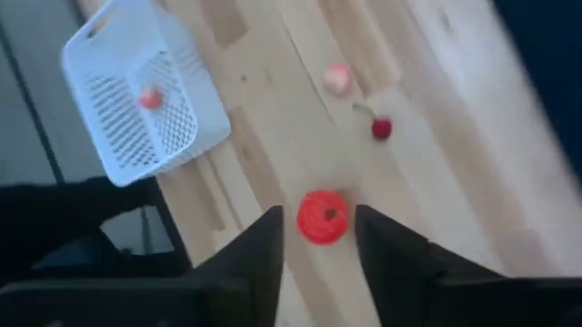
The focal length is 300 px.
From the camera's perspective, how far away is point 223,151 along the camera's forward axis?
1.308 feet

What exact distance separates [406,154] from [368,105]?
2.65 inches

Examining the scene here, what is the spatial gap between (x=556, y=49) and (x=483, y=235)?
182mm

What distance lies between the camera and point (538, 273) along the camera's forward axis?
0.284 metres

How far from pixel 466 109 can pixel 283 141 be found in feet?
0.661

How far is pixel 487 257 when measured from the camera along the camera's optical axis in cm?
29.8

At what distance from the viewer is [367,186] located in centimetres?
33.5

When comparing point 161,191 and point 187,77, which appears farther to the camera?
point 161,191

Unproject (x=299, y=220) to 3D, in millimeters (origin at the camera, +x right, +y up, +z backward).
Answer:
(9, -60, -322)

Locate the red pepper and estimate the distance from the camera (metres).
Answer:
[320, 218], 0.307 metres

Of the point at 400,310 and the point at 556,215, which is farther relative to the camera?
the point at 556,215

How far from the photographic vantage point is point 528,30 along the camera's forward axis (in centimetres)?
26.2

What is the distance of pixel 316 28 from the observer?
34.0 cm

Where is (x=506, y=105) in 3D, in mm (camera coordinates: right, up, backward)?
(208, 57, -282)

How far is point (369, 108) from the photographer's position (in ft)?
1.073

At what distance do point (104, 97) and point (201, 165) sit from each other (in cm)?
15.6

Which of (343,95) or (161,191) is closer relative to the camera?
(343,95)

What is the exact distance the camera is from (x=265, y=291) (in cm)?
7.0
